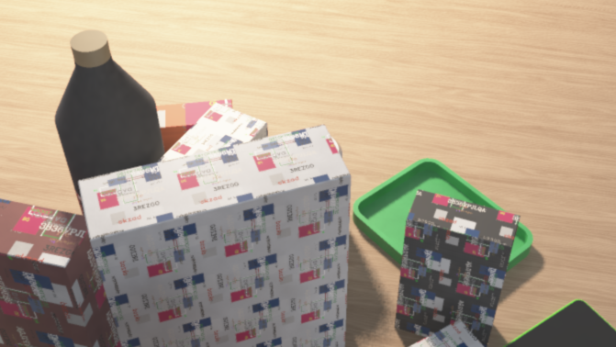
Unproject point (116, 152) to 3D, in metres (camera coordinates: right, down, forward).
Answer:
(-0.165, -0.018, 0.737)

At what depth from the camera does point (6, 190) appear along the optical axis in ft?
3.328

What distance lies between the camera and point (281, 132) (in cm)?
108.0

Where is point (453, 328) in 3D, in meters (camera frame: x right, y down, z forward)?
(0.135, 0.144, 0.787)

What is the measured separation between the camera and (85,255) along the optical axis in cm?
71.6

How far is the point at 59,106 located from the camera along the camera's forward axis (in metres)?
0.747

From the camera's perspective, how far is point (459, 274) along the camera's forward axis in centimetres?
77.5

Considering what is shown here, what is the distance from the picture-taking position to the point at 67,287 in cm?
70.3

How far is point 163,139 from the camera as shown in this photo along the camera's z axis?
0.845 meters

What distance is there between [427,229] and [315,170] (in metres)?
0.185

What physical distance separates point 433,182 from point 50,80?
1.755ft

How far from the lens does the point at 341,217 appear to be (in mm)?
629

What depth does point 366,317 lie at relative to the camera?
88.2 centimetres

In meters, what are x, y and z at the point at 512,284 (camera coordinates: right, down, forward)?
(0.221, 0.120, 0.909)
